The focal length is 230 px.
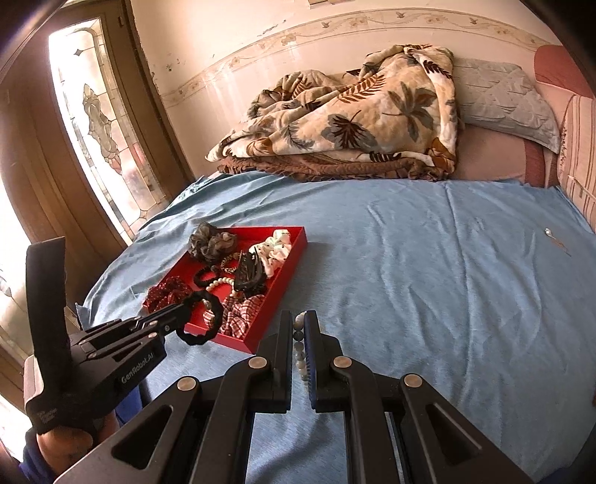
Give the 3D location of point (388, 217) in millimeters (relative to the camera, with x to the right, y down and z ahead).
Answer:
(186, -79, 422)

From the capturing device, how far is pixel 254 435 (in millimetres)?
188

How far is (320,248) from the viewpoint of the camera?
40.4cm

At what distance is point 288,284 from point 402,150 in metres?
0.461

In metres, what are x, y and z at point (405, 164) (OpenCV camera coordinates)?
(0.292, -0.244, 0.515)

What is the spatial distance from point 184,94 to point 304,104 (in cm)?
89.1

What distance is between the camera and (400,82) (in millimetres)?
405

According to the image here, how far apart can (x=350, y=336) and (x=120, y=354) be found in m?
0.238

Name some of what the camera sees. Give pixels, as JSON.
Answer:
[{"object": "hair tie", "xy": [216, 320]}, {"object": "white pearl bracelet", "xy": [299, 356]}]

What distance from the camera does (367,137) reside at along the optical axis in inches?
19.49

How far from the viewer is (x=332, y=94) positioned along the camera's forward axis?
1.844 ft

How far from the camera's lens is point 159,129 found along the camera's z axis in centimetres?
99.2

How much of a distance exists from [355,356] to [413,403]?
0.659 feet

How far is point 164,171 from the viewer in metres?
1.097

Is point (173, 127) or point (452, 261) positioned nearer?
point (452, 261)

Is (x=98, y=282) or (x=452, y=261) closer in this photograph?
(x=452, y=261)

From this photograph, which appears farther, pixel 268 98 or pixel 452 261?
pixel 268 98

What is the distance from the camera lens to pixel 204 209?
0.694 metres
